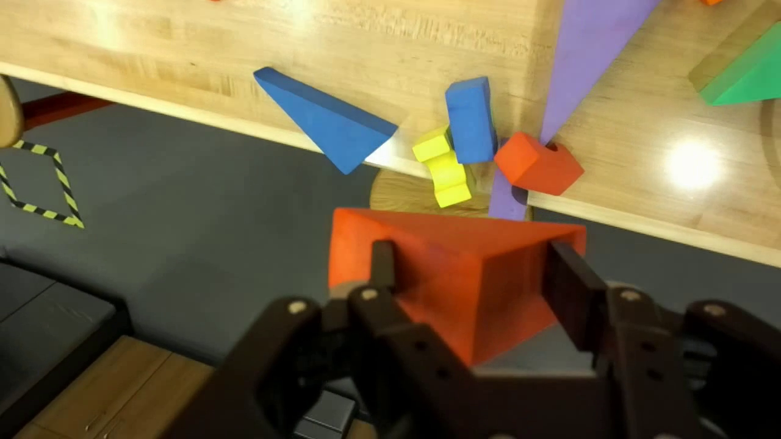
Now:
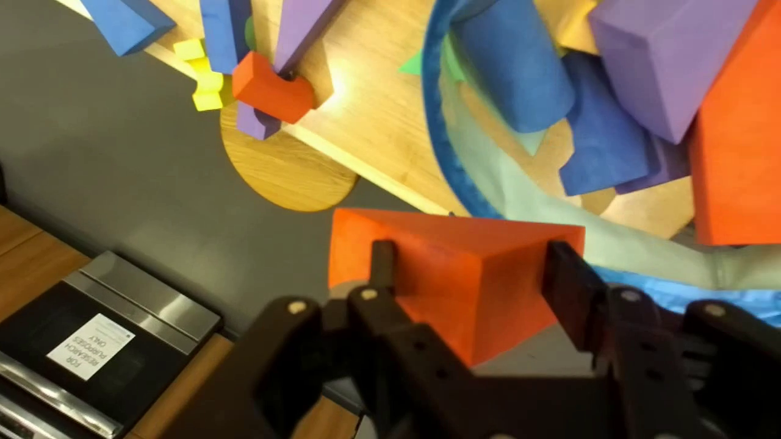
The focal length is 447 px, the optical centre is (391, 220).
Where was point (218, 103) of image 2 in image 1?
[465, 195]
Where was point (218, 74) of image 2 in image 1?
[460, 166]
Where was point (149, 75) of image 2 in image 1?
[251, 184]
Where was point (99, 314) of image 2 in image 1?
hidden
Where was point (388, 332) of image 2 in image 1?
on the gripper
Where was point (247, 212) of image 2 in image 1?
hidden
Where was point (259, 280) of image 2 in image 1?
hidden
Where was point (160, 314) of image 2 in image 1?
hidden
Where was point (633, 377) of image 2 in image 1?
on the gripper
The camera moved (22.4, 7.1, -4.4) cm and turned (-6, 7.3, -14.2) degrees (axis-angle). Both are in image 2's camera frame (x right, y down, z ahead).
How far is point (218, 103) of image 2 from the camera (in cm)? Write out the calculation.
Same point in image 1: (465, 195)
Lens distortion: small
With the camera's turn undone = (465, 195) rotated by (6, -7.3, 14.2) degrees = (418, 161)
Parallax in x = 418 - 218 = 200 px
Pixels from centre = 418 - 391 = 27 px
Depth = (focal length * move right - pixels from centre * move ahead) / parallax = (447 * 22.4 - 27 * (-4.4)) / 200 = (10012.8 - (-118.8)) / 200 = 10131.6 / 200 = 50.7 cm
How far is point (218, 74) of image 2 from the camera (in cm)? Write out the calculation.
Same point in image 1: (460, 166)
Lens distortion: small
With the camera's turn undone = (460, 166) rotated by (6, -7.3, 14.2) degrees = (421, 131)
Parallax in x = 421 - 218 = 203 px
Pixels from centre = 421 - 391 = 30 px
Depth = (focal length * move right - pixels from centre * move ahead) / parallax = (447 * 22.4 - 30 * (-4.4)) / 203 = (10012.8 - (-132)) / 203 = 10144.8 / 203 = 50.0 cm
